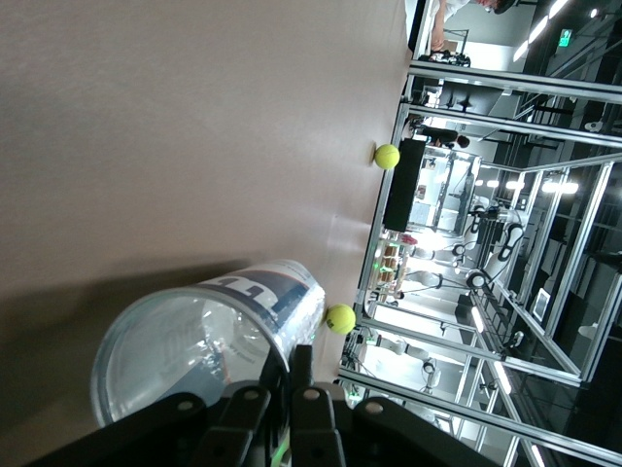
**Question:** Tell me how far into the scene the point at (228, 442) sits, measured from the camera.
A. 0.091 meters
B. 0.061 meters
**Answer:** A

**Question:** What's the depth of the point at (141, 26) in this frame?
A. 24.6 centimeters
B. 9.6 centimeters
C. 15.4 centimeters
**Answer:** C

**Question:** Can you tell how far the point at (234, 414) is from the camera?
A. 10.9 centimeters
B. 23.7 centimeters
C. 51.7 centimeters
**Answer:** A

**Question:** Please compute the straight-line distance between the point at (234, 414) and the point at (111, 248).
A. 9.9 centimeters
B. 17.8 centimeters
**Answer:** A

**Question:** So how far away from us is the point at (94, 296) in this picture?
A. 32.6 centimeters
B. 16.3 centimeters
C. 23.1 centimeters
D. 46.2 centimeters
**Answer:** B

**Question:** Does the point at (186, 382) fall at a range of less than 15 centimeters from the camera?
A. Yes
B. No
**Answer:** B

